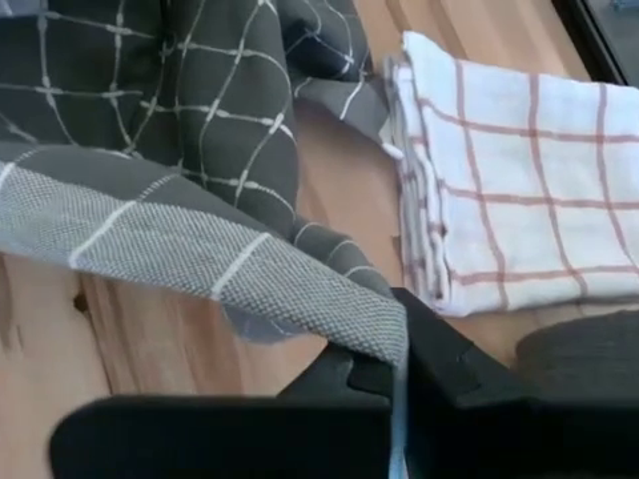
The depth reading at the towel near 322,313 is 7.9 centimetres.
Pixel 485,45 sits 35.3 centimetres from the camera.
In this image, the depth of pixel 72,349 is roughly 20.1 centimetres.
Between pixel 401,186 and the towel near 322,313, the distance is 21.7 centimetres.
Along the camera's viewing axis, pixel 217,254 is 8.4 centimetres out.
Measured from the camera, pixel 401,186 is 28.4 centimetres away.
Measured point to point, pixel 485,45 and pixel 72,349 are 36.2 centimetres apart.
